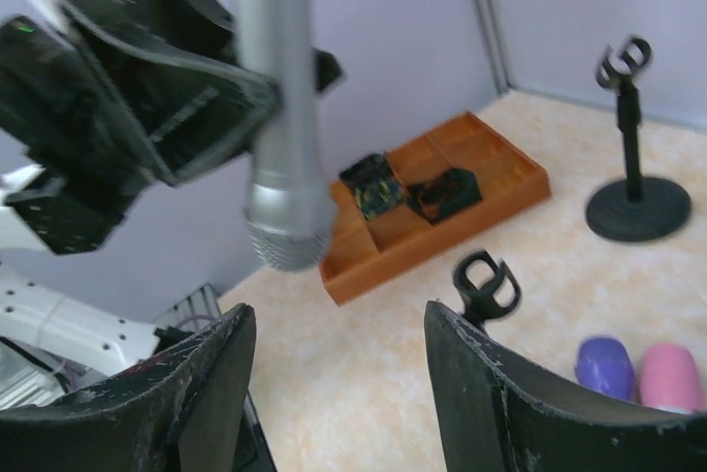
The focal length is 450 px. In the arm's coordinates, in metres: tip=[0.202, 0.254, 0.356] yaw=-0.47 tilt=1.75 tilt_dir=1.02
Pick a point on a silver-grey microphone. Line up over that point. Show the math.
Silver-grey microphone: at (289, 207)
Spot straight below the gripper: below the picture
Offset right in the picture ≈ -0.030 m
Offset up in the picture ≈ 0.083 m
Picture right, in the arm's axes = (cos(yaw), sin(yaw)) = (cos(-0.47), sin(-0.47)) = (0.892, -0.453)
Picture up, in the arm's axes = (-sin(yaw), cos(yaw)) = (0.453, 0.892)
Move = offset right · picture right + offset up · picture up = -0.030 · (0.892, -0.453) + 0.083 · (0.453, 0.892) = (0.011, 0.088) m
Target = tip + move = (0.202, 0.254) + (0.011, 0.088) = (0.213, 0.342) m
Length of the move = √(0.011² + 0.088²) = 0.089 m
Lined up already (within 0.02 m)? 0.089 ≥ 0.02, so no
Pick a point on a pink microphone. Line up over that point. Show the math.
Pink microphone: at (669, 386)
Spot straight below the gripper: below the picture
Offset right in the picture ≈ 0.166 m
Offset up in the picture ≈ 0.110 m
Picture right, in the arm's axes = (cos(yaw), sin(yaw)) = (cos(-0.47), sin(-0.47)) = (0.892, -0.453)
Picture up, in the arm's axes = (-sin(yaw), cos(yaw)) = (0.453, 0.892)
Move = offset right · picture right + offset up · picture up = 0.166 · (0.892, -0.453) + 0.110 · (0.453, 0.892) = (0.198, 0.023) m
Target = tip + move = (0.202, 0.254) + (0.198, 0.023) = (0.400, 0.277) m
Length of the move = √(0.198² + 0.023²) = 0.199 m
Lined up already (within 0.02 m)? 0.199 ≥ 0.02, so no
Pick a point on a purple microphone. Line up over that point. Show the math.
Purple microphone: at (605, 371)
Spot straight below the gripper: below the picture
Offset right in the picture ≈ 0.126 m
Offset up in the picture ≈ 0.136 m
Picture right, in the arm's axes = (cos(yaw), sin(yaw)) = (cos(-0.47), sin(-0.47)) = (0.892, -0.453)
Picture up, in the arm's axes = (-sin(yaw), cos(yaw)) = (0.453, 0.892)
Move = offset right · picture right + offset up · picture up = 0.126 · (0.892, -0.453) + 0.136 · (0.453, 0.892) = (0.174, 0.064) m
Target = tip + move = (0.202, 0.254) + (0.174, 0.064) = (0.376, 0.318) m
Length of the move = √(0.174² + 0.064²) = 0.185 m
Lined up already (within 0.02 m)? 0.185 ≥ 0.02, so no
